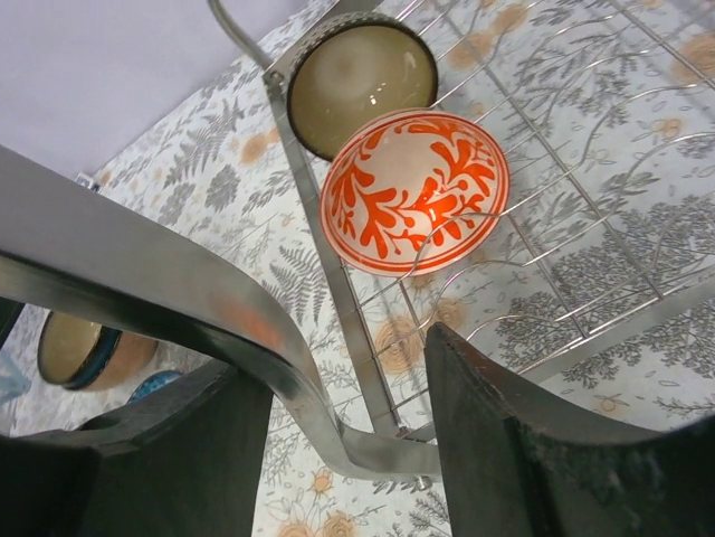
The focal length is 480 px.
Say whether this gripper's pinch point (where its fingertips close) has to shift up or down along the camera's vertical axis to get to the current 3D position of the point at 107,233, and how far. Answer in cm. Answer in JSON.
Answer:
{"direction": "up", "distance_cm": 2.7}

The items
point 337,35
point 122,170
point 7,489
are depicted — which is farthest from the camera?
point 122,170

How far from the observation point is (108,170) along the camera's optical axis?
77.1cm

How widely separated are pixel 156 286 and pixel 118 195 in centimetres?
71.2

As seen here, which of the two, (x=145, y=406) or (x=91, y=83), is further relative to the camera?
(x=91, y=83)

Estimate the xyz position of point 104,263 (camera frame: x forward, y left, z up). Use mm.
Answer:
(90, 48, 1)

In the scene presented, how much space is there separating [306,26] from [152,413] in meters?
0.601

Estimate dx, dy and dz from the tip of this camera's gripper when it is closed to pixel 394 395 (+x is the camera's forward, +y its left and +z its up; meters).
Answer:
(0.203, -0.029, -0.073)

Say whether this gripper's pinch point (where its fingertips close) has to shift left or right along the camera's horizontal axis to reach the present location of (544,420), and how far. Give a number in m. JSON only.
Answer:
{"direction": "right", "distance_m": 0.031}

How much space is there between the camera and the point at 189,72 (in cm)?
67.3

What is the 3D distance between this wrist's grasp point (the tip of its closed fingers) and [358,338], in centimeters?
24.2

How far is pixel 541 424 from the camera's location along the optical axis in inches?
2.82

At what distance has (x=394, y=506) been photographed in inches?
12.77

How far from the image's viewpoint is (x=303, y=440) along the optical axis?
385 millimetres

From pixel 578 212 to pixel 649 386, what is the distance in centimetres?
11.8

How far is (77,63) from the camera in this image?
2.067 ft

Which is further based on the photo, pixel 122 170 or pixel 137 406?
pixel 122 170

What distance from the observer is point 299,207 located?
1.576 feet

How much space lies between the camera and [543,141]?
0.353m

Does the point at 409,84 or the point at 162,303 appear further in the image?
the point at 409,84

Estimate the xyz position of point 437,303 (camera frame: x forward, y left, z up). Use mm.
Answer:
(359, -59, -26)

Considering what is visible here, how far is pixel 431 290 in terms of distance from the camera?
0.365m

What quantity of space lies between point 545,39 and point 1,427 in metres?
0.842

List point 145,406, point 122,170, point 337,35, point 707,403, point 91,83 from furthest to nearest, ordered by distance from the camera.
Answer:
point 122,170
point 91,83
point 337,35
point 707,403
point 145,406

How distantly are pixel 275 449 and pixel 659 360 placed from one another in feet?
0.943

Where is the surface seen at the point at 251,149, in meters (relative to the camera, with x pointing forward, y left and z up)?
(0.562, 0.123, 0.138)

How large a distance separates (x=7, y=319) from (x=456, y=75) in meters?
0.375
